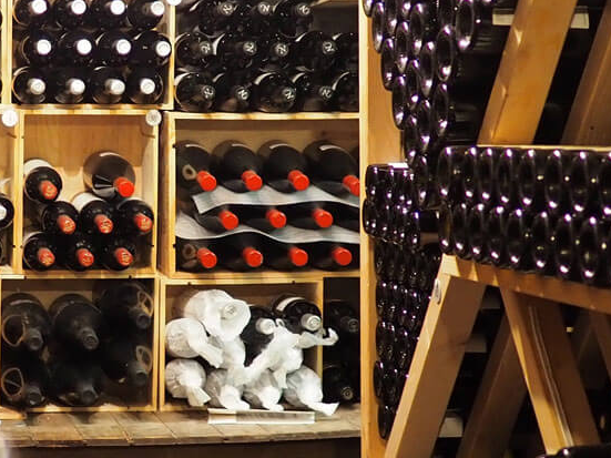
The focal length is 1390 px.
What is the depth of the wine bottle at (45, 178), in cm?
485.2
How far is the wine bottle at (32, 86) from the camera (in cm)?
475.0
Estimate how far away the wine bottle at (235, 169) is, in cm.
503.1
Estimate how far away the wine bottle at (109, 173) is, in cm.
502.0
